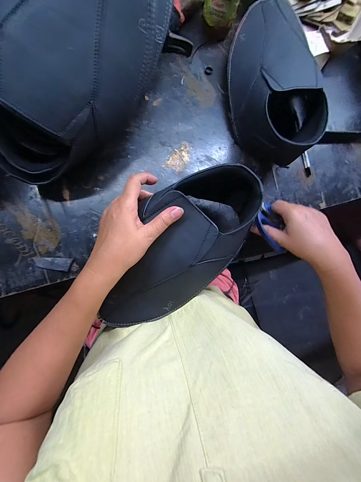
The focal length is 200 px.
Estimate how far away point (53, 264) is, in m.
0.322
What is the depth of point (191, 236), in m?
0.272
